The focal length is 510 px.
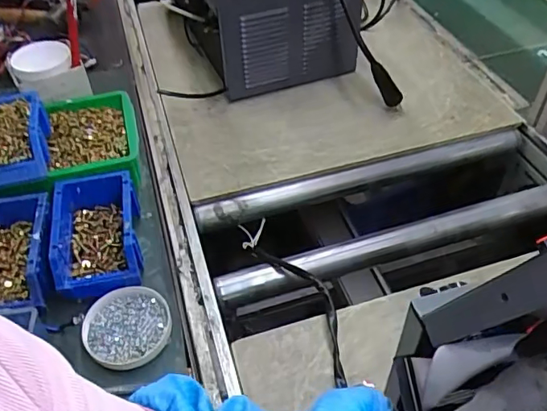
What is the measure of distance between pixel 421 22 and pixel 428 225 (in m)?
0.625

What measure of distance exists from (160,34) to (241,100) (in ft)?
0.956

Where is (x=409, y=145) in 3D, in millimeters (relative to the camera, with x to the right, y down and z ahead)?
(239, -106, 900)

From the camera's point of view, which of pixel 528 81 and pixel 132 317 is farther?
pixel 528 81

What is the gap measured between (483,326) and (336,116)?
0.702 m

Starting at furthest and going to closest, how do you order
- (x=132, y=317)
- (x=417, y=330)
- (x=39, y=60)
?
(x=39, y=60) → (x=132, y=317) → (x=417, y=330)

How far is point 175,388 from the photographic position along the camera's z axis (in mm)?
355

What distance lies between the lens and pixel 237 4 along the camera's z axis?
86.2 centimetres

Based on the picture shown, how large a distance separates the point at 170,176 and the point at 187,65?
31.3 centimetres

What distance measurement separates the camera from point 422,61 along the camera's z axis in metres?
1.088

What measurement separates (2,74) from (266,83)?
19.56 inches

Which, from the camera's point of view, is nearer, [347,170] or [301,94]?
[347,170]

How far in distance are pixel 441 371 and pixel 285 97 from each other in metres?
0.762

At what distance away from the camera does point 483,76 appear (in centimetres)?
104.5

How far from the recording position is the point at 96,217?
0.714 m

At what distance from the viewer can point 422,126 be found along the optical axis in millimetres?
928

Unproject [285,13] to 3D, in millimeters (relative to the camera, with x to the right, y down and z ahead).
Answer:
(22, -336, 891)

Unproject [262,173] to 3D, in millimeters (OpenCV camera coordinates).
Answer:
(-18, -53, 844)

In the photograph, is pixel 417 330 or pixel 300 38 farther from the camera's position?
pixel 300 38

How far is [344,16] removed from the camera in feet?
3.124

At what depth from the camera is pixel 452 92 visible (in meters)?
1.006

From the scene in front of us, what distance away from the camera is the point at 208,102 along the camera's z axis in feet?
3.147

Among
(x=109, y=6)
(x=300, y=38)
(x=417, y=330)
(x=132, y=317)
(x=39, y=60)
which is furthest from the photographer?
(x=109, y=6)
